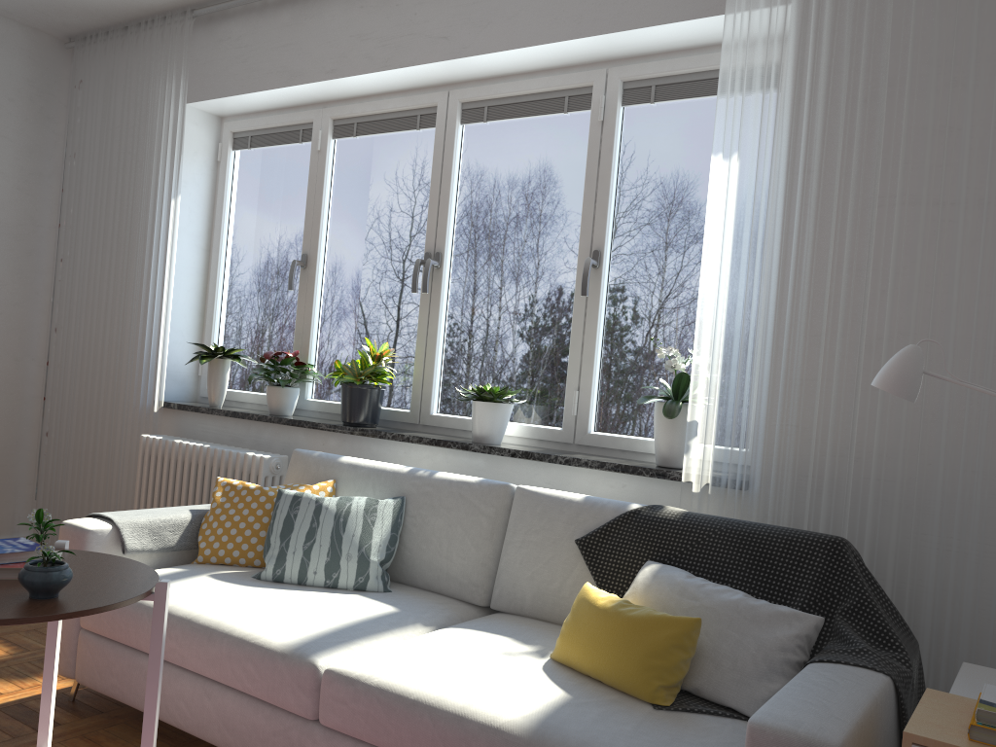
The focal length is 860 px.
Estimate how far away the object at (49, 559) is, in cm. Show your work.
Edge pixels: (43, 508), (39, 599)
Real size: about 17.8 cm
Size in pixels = sqrt((43 - 39)^2 + (599 - 508)^2) = 91 px
Depth = focal length * real size / size in pixels = 860 * 17.8 / 91 = 168.2 cm
